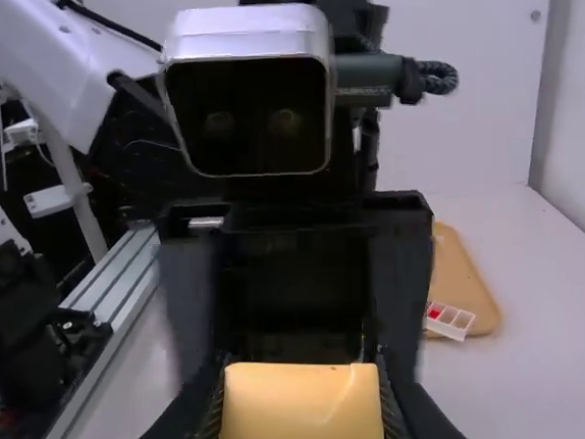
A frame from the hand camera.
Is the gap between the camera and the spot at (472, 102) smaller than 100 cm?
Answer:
Yes.
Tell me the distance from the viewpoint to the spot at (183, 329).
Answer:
11.1 cm.
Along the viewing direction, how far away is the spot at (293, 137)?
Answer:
11.1 cm.
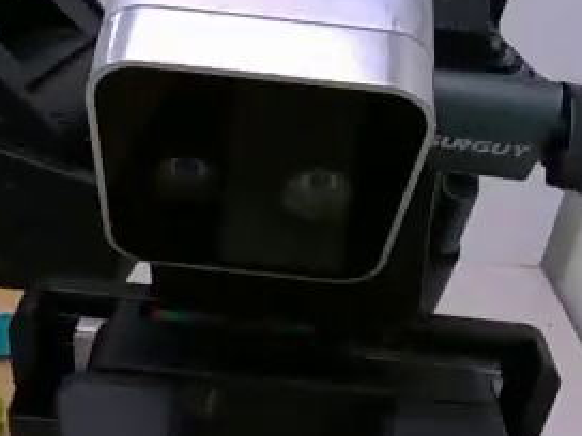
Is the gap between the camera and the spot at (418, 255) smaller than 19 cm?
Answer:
Yes.
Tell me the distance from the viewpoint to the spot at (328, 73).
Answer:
10.1 cm.
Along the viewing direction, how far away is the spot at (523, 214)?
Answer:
87.5 cm.
